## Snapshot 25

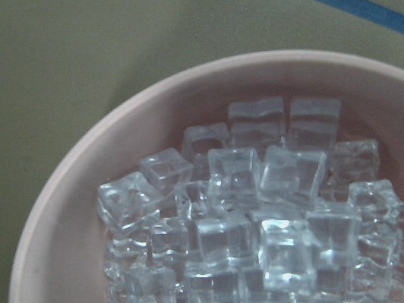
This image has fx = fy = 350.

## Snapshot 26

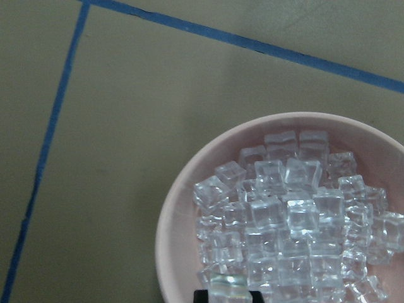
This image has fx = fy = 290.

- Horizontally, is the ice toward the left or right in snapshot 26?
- Right.
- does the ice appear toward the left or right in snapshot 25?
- Right.
